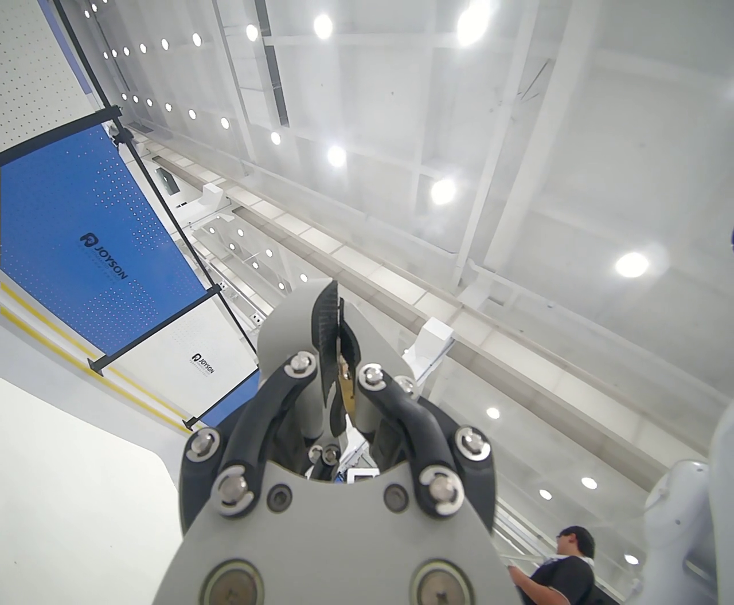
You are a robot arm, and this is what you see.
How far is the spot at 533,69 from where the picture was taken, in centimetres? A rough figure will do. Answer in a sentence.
The depth of the spot at 533,69 is 224 cm.
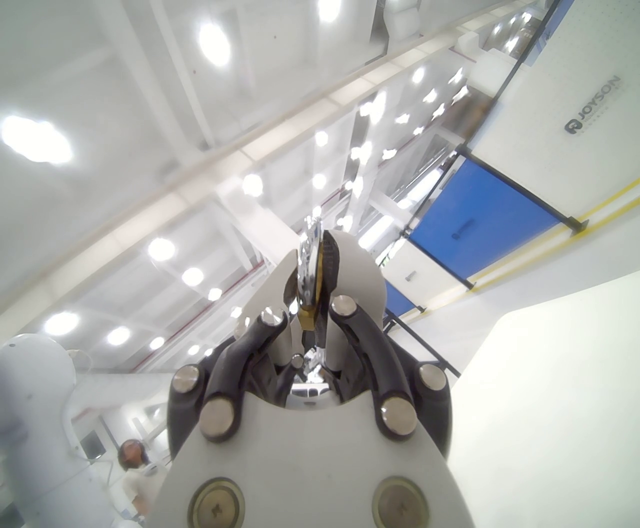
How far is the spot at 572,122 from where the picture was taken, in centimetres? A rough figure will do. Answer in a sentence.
The depth of the spot at 572,122 is 144 cm.
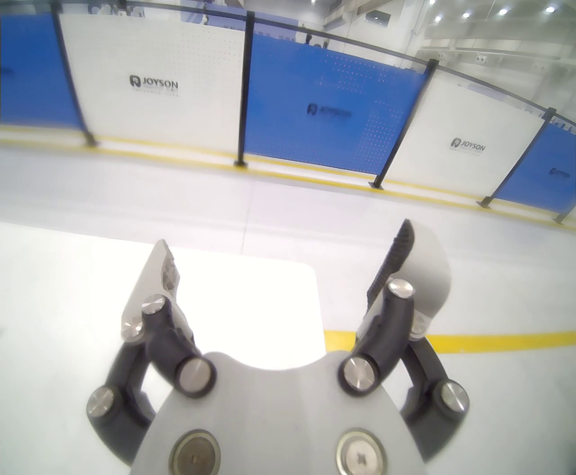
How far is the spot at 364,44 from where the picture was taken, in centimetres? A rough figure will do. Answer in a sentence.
The depth of the spot at 364,44 is 160 cm.
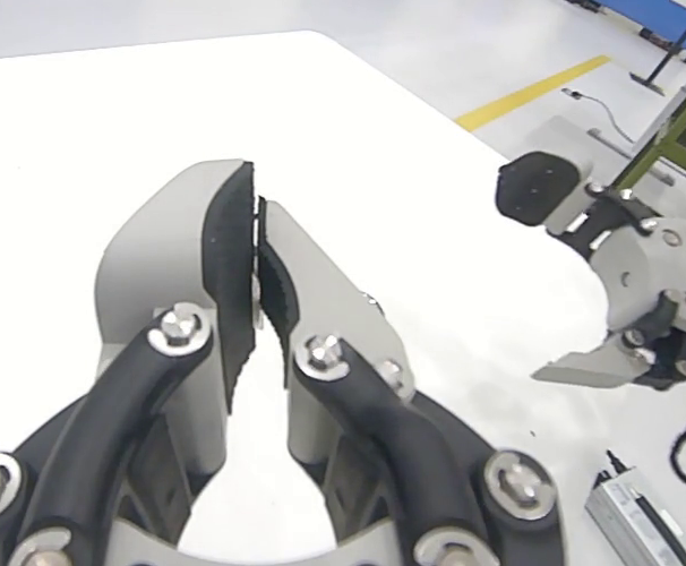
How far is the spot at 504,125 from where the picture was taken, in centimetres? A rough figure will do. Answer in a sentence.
The depth of the spot at 504,125 is 271 cm.
